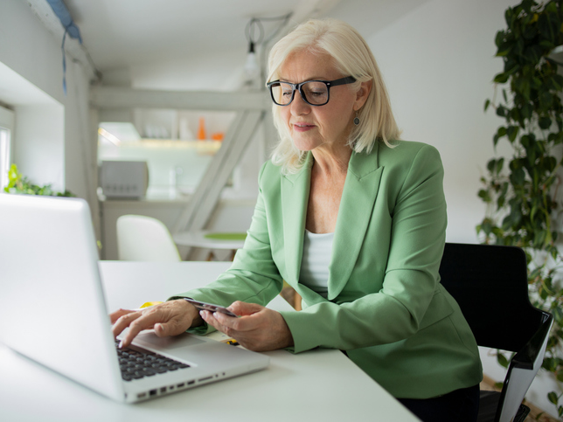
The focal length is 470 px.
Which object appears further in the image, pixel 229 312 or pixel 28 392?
pixel 229 312

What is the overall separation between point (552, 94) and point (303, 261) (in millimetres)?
1554

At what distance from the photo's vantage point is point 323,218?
1.31 meters

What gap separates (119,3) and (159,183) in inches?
214

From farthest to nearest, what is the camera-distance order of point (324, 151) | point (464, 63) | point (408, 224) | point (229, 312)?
point (464, 63) > point (324, 151) > point (408, 224) > point (229, 312)

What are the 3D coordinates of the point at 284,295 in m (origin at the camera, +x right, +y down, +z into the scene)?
(0.03, 0.77, 4.30)

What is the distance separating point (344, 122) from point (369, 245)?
1.15ft

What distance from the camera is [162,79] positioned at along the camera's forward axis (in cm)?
611

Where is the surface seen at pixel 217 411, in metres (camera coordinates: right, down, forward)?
(-0.09, 0.28, 0.66)

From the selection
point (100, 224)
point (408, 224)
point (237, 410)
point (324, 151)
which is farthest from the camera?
point (100, 224)

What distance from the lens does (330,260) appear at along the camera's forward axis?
4.02 ft

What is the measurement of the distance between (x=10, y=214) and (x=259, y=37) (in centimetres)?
455

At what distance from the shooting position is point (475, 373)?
1.15 metres

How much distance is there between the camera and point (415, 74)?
3651 mm

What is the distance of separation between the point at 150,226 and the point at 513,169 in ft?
6.91

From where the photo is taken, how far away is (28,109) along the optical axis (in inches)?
118

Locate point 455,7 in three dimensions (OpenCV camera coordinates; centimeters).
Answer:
(112, -131, 308)

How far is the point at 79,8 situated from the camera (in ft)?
9.84

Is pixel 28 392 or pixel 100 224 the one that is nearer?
pixel 28 392

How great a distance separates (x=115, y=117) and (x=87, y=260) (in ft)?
15.5

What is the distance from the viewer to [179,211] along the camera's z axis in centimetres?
513

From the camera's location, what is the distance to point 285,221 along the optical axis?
4.29 feet
